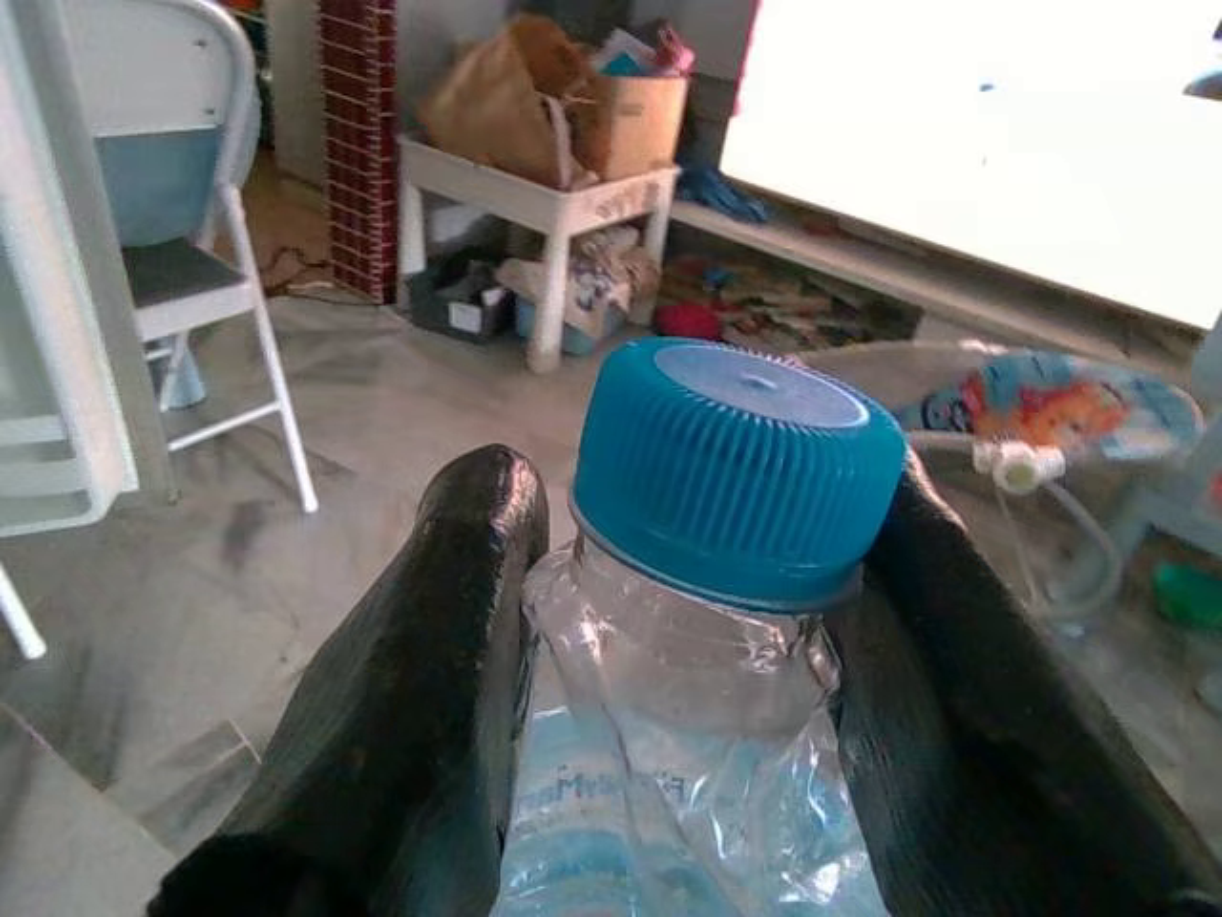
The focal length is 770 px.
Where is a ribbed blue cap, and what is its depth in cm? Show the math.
Location: (739, 472)
Endpoints: (586, 430), (881, 522)
Size in the image = √((881 − 586)² + (522 − 430)²) = 309 px
Physical size ≈ 2.8 cm
Depth = focal length × physical size ÷ size in the image = 770 × 2.8 ÷ 309 = 7.0 cm
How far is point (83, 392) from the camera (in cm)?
71.3
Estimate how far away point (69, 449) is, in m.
0.724
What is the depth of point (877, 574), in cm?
7.5
